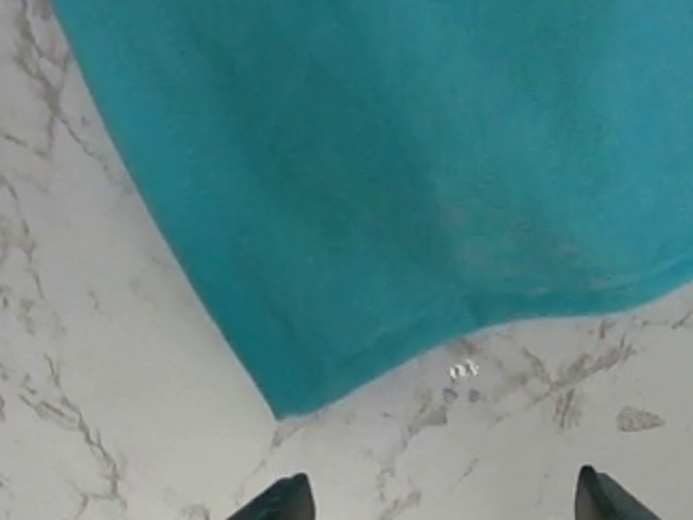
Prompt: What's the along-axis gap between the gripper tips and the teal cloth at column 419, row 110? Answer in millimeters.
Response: 54 millimeters.

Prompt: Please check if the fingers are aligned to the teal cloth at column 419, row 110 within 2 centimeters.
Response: No.

